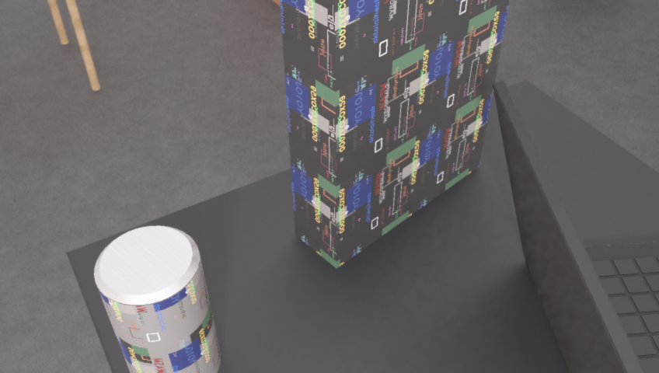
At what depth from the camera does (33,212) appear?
1.949 metres

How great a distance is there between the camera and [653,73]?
96.32 inches

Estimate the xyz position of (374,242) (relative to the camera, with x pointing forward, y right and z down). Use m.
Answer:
(0.599, 0.041, 0.050)

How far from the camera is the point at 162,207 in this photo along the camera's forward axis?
1.958 meters

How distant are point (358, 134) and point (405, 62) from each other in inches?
2.45

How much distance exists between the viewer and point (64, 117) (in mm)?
2286

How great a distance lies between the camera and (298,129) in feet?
1.687

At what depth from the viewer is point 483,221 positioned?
617mm

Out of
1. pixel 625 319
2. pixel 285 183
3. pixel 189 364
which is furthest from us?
pixel 285 183

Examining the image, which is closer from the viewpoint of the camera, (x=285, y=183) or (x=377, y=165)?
(x=377, y=165)

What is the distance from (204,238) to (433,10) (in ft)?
0.926

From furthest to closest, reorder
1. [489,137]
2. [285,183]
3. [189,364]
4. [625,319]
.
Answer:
[489,137]
[285,183]
[625,319]
[189,364]

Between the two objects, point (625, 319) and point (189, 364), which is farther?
point (625, 319)

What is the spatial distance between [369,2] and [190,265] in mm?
202

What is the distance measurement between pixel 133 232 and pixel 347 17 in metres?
0.197

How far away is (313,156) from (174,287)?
15.8cm

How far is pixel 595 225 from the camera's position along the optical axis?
2.007ft

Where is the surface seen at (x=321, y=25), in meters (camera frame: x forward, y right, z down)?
(0.430, -0.005, -0.103)

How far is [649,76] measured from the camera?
2.432 meters

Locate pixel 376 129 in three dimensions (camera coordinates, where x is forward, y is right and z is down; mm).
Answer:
(511, 36, -43)

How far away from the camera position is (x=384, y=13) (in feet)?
1.467

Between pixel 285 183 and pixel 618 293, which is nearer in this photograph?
pixel 618 293

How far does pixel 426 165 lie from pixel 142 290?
11.21 inches
